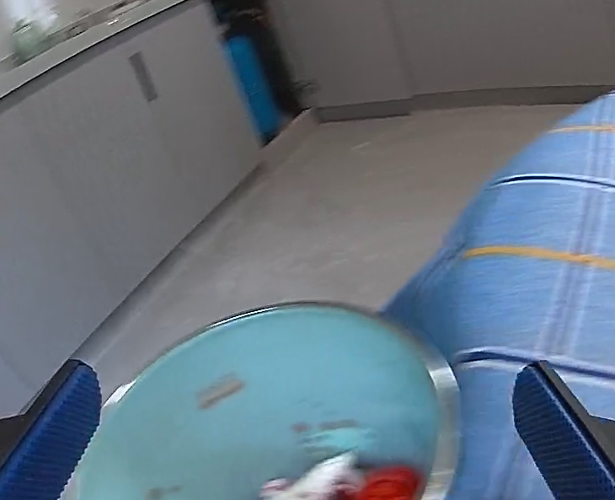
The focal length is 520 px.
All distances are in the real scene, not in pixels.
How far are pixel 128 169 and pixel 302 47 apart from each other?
3.367 ft

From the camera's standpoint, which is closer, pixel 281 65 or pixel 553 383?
pixel 553 383

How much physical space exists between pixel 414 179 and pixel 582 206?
1367mm

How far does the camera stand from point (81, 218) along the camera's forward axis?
1294mm

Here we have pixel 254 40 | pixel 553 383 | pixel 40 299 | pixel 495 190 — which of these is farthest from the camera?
pixel 254 40

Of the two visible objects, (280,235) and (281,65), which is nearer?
(280,235)

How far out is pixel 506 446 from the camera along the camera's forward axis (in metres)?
0.193

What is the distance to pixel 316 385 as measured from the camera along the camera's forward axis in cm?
37.8

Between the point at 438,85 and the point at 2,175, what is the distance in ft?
5.130

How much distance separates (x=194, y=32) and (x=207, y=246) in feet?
2.330

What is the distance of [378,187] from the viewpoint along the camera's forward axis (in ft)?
5.461

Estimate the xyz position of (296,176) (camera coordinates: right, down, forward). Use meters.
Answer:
(-0.039, -0.270, 1.907)

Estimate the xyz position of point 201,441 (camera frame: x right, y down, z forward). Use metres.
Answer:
(-0.079, 0.144, 0.367)

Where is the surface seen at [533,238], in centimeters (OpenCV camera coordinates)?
(13.6, -0.6, 29.2)

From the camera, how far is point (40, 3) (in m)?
1.629

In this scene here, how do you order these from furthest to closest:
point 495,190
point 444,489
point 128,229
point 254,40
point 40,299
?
point 254,40 → point 128,229 → point 40,299 → point 495,190 → point 444,489

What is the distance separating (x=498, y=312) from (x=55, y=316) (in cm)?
125.0

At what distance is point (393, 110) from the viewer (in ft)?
6.803

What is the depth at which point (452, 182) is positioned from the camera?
5.098 ft

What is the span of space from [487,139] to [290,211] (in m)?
0.725

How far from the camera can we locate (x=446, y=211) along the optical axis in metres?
1.451

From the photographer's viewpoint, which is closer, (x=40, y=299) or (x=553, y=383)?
(x=553, y=383)

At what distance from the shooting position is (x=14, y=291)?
1.135 metres
